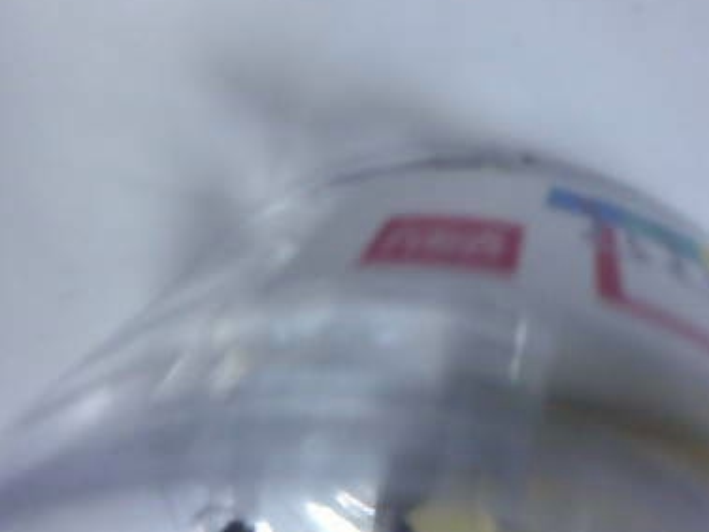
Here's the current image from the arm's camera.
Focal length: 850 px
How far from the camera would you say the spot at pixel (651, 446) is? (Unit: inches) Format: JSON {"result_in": 4.6}
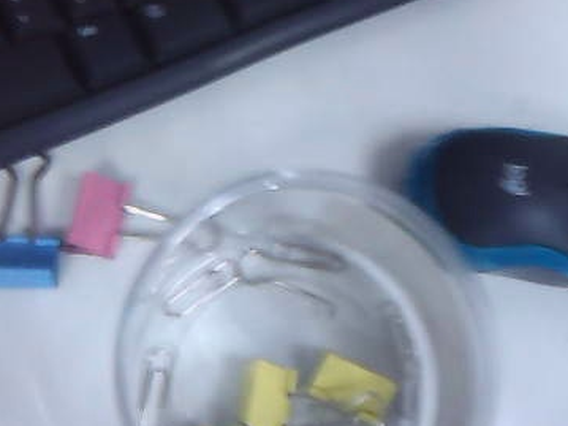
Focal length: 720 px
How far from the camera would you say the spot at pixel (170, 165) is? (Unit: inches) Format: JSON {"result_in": 10.2}
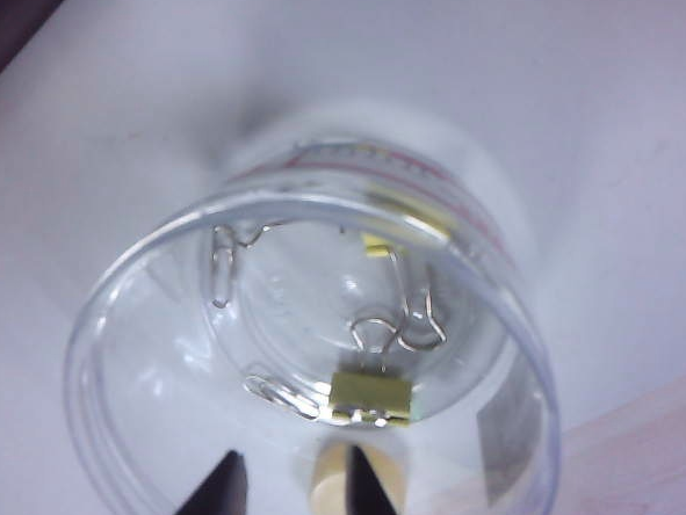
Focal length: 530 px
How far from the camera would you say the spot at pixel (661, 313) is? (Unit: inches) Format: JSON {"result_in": 5.8}
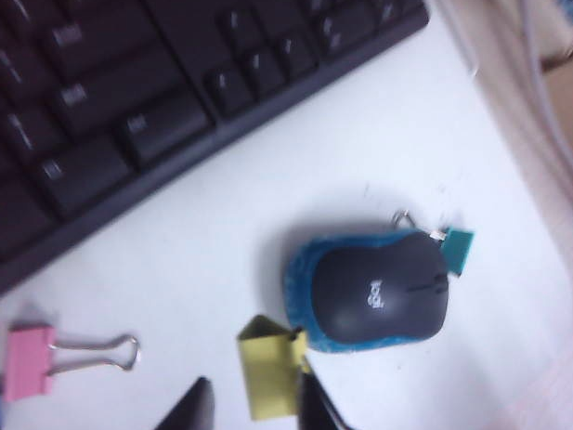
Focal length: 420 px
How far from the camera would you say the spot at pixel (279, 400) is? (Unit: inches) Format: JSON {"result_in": 4.2}
